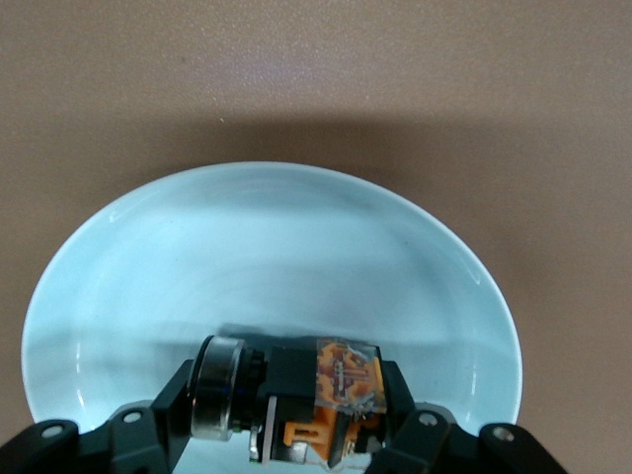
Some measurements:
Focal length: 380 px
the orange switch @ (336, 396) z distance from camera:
125 mm
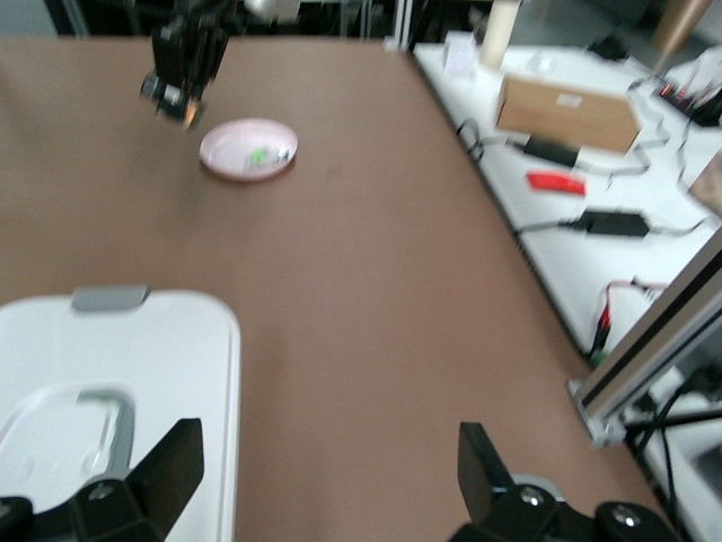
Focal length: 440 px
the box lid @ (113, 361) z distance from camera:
369 mm
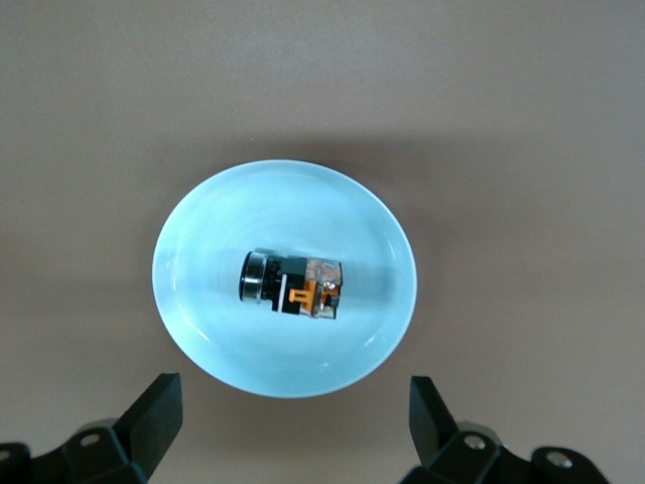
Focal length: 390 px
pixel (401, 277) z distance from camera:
278 mm
